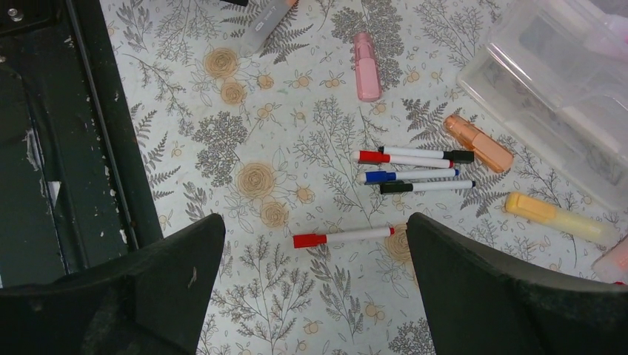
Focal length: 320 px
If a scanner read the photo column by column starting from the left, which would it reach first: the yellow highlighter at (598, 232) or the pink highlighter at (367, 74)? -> the pink highlighter
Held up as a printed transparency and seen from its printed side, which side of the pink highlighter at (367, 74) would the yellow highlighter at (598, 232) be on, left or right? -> right
